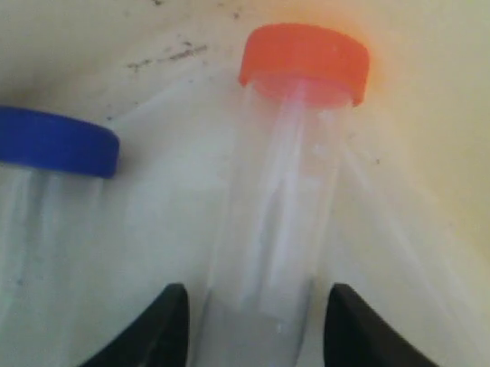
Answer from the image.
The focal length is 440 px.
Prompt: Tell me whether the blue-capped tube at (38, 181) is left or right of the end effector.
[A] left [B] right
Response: A

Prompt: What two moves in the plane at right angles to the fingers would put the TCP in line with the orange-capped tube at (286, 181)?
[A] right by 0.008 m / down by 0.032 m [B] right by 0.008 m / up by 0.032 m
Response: B

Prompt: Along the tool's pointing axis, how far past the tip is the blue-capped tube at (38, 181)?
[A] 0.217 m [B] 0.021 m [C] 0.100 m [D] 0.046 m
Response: B

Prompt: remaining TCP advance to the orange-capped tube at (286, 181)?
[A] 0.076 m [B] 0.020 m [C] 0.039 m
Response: B

